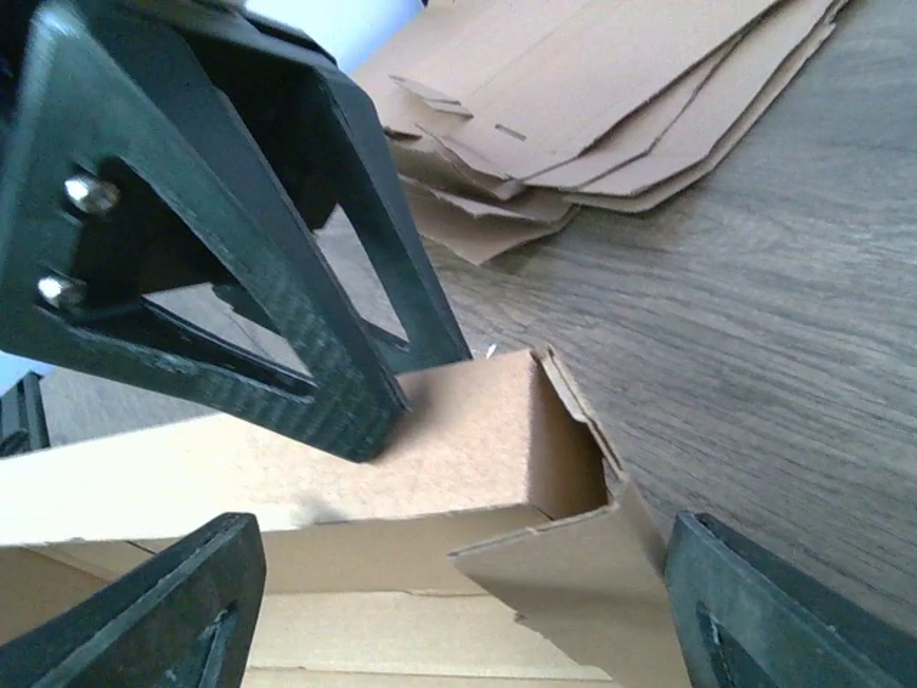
Check the distance from my fingertips to the box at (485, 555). (in mm)
Answer:
roughly 4mm
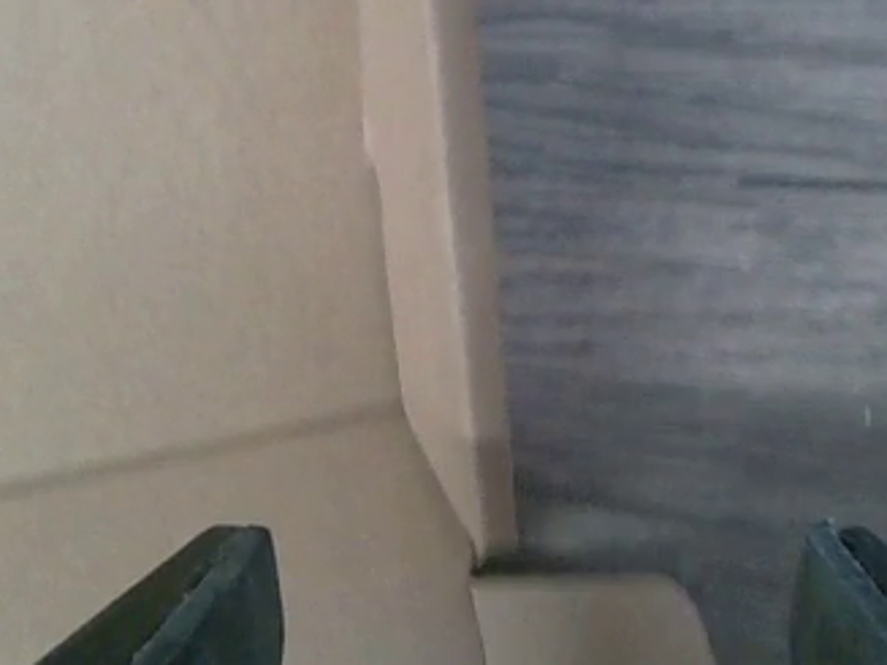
Check the distance from my fingertips to the shallow brown cardboard box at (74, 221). (in mm)
Answer:
roughly 80mm
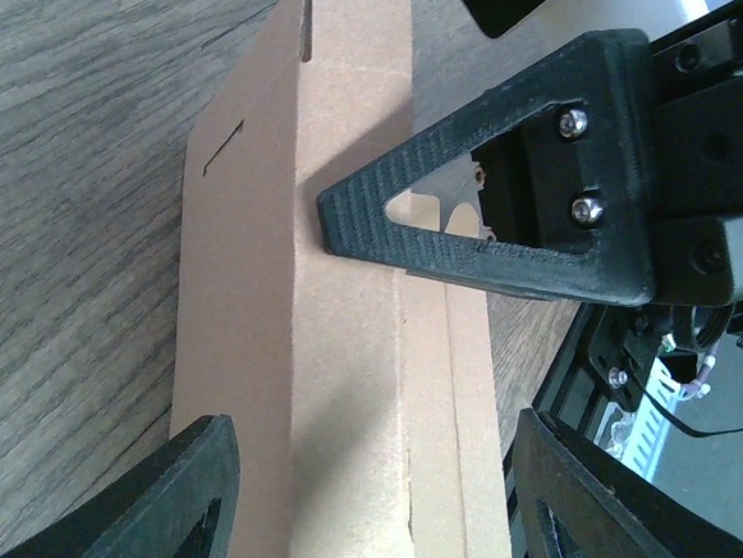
Check the distance from my fingertips to the shallow brown cardboard box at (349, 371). (in mm)
Answer:
roughly 22mm
